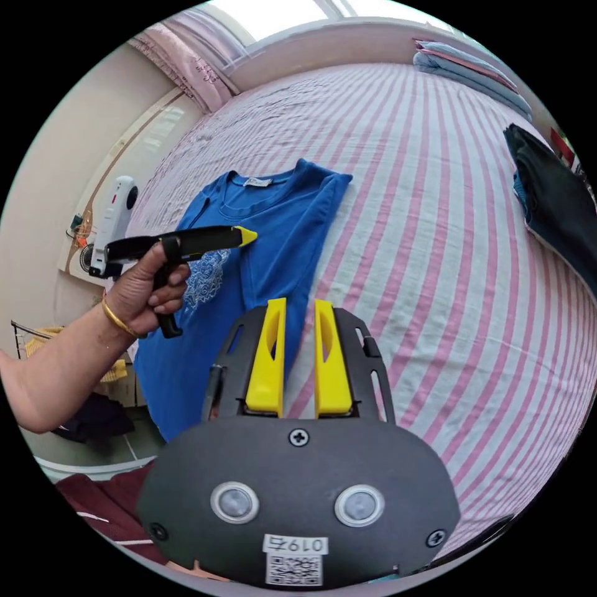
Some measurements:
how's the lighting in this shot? it's bright, with daylight coming in from a window at the top.
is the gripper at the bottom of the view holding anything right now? no, its yellow jaws are open with nothing between them.
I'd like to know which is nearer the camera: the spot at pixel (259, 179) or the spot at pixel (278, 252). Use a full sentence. In this photo, of the spot at pixel (259, 179) and the spot at pixel (278, 252), the one closer to the camera is the spot at pixel (278, 252).
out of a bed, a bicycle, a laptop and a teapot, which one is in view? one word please bed
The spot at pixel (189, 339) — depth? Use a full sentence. The spot at pixel (189, 339) sits 30.6 cm from the camera.
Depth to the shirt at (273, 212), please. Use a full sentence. Measured from the camera, the shirt at (273, 212) is 27.8 cm away.
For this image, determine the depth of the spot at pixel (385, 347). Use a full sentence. The spot at pixel (385, 347) is at a depth of 17.4 cm.
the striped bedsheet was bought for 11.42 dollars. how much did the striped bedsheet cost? 11.42 dollars
